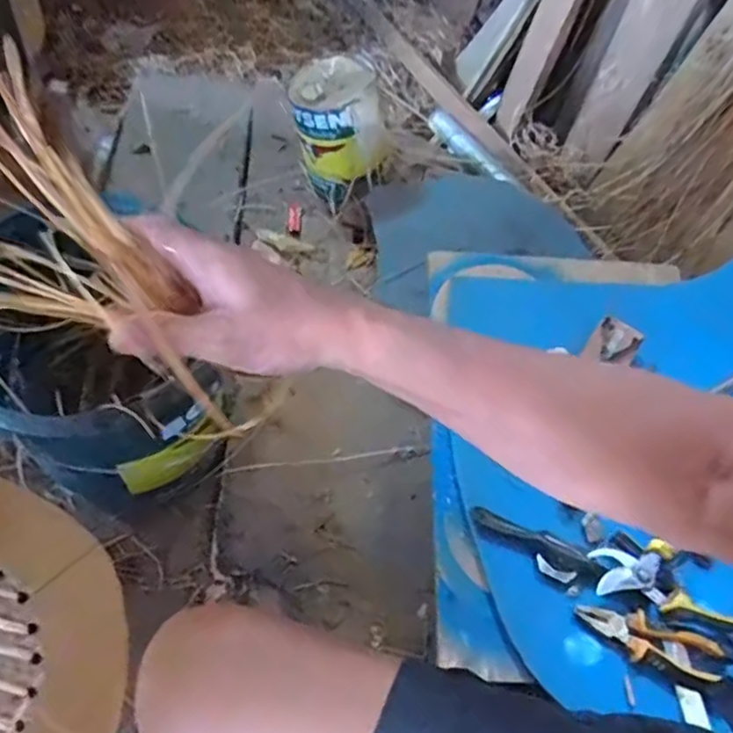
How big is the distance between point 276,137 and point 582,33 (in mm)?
625

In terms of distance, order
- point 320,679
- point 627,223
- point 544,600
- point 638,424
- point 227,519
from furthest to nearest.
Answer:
point 627,223 > point 227,519 > point 544,600 > point 320,679 > point 638,424

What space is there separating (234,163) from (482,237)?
1.746 ft

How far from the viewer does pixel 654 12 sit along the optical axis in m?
1.141

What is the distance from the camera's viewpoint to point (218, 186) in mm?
1303

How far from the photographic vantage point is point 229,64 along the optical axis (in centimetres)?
166.9

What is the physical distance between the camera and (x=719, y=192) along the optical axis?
994mm

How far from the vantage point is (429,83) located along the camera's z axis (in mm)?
1574

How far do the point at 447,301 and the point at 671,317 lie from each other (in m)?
0.282

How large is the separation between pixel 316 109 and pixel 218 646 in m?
0.975

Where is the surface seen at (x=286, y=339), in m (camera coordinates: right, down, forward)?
(-0.045, -0.015, 0.379)

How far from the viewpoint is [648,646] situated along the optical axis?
0.683 metres

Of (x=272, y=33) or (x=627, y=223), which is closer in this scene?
(x=627, y=223)

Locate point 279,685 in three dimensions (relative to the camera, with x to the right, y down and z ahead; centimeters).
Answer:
(-5.1, 18.5, 39.2)

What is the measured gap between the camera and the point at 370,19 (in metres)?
1.805

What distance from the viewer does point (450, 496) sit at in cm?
76.3

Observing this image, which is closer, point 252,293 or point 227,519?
point 252,293

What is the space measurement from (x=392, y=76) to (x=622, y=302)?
1.073 meters

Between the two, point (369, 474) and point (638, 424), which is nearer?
point (638, 424)

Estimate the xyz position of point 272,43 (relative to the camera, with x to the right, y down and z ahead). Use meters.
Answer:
(-0.249, -0.850, 1.780)

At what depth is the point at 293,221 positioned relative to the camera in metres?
1.284

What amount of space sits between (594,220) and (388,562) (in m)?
0.710

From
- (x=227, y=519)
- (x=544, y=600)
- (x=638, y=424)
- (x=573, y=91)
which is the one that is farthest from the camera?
(x=573, y=91)
